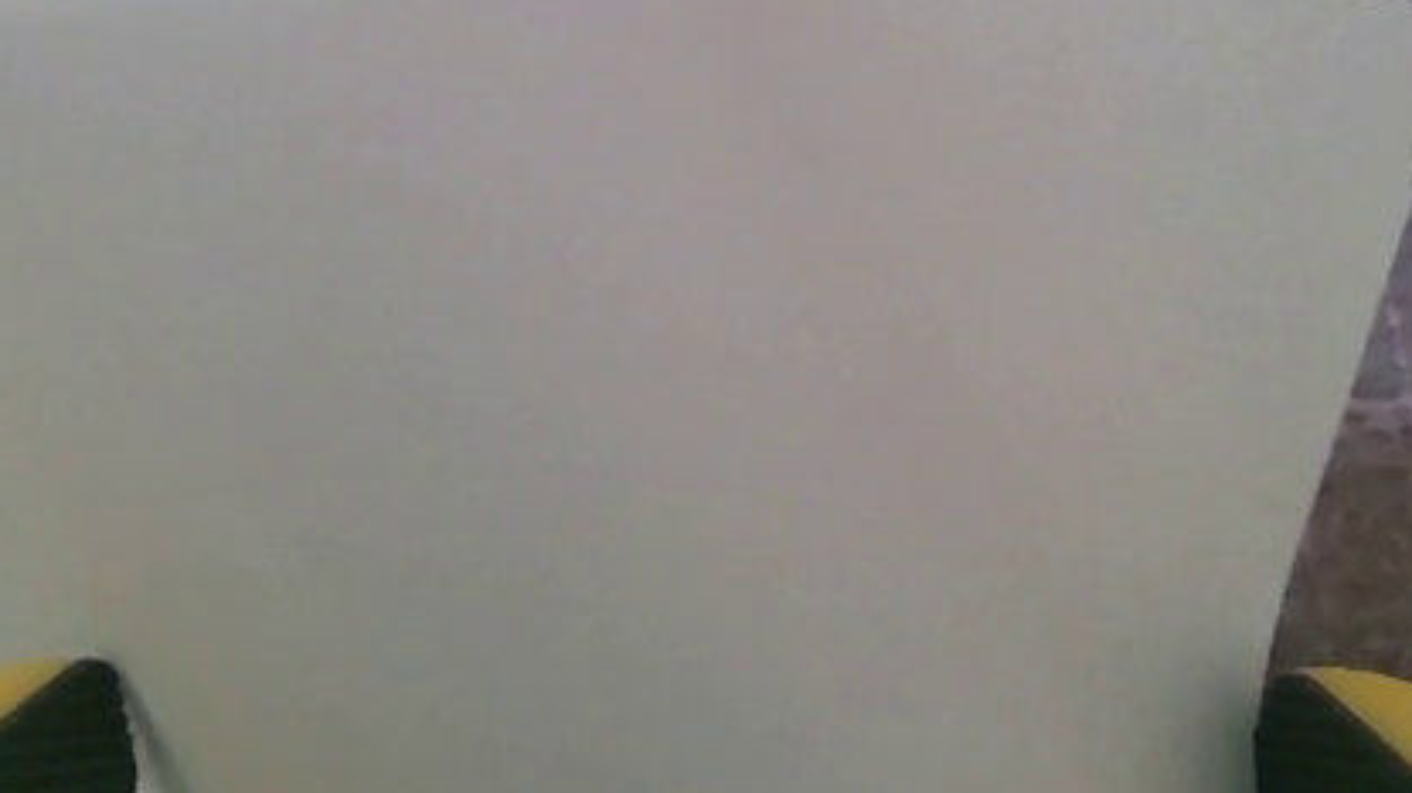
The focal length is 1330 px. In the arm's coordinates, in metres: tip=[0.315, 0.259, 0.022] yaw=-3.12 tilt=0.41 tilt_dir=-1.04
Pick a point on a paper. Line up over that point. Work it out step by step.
Paper: at (644, 321)
Where the gripper would land: (696, 707)
Gap right in the picture ≈ -0.003 m
Gap up in the picture ≈ 0.028 m
Picture right, in the arm's axes = (cos(yaw), sin(yaw)) = (cos(-3.12), sin(-3.12)) = (-1.000, -0.022)
Picture up, in the arm's axes = (-sin(yaw), cos(yaw)) = (0.022, -1.000)
Move = gap right * picture right + gap up * picture up = -0.003 * (-1.000, -0.022) + 0.028 * (0.022, -1.000) = (0.004, -0.028) m
Target = tip + move = (0.315, 0.259) + (0.004, -0.028) = (0.319, 0.231) m
Distance to move = sqrt(0.004^2 + (-0.028)^2) = 0.028 m
Already lined up (within 0.02 m)? 0.028 >= 0.02, so no
